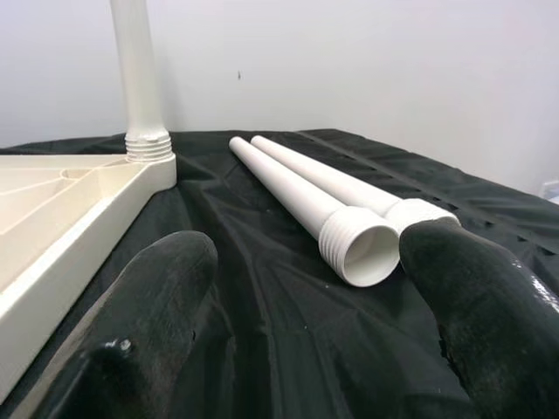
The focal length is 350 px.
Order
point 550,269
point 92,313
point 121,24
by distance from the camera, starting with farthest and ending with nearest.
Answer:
point 121,24 → point 550,269 → point 92,313

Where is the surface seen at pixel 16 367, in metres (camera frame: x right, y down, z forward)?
(-0.109, 0.067, 0.146)

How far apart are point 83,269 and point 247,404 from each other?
0.428 feet

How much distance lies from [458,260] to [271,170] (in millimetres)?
266

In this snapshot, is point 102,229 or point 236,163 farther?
point 236,163

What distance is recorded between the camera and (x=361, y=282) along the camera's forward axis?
20.3 centimetres

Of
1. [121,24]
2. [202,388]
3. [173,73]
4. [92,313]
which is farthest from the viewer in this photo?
[173,73]

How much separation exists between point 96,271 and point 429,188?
33.2cm

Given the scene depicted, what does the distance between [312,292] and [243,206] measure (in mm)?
147

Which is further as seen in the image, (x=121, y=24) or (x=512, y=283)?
(x=121, y=24)

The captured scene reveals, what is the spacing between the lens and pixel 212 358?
6.15 inches

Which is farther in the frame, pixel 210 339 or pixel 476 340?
pixel 210 339

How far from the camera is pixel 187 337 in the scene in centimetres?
7.6

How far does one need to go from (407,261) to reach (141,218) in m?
0.26

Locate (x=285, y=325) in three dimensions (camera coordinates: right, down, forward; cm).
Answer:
(0.4, 6.0, 17.6)

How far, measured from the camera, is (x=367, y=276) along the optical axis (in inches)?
8.10

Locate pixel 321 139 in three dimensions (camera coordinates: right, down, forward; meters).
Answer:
(0.079, -0.119, 0.635)

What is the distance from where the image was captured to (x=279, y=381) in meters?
0.14

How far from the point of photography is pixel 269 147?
1.426 feet

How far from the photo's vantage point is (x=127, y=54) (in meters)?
0.36

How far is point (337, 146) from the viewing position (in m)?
0.59

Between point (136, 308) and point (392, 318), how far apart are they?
6.02 inches

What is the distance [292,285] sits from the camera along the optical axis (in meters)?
0.21
